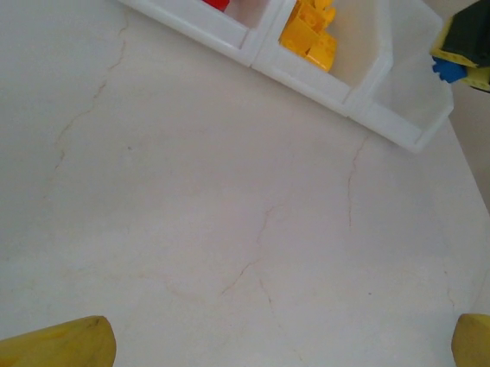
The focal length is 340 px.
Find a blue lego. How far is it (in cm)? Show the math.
Position in the image: (450, 71)
Opposite edges: (433, 67), (465, 77)
Span in pixels = sqrt((465 - 433)^2 + (77 - 67)^2) = 34 px
Physical span: about 3.5 cm
Depth = focal length * physical span / span in pixels = 340 * 3.5 / 34 = 35.0 cm
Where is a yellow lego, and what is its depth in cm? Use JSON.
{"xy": [304, 36], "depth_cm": 34.3}
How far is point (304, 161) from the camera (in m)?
0.35
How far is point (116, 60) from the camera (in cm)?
26.4
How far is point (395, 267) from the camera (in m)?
0.39
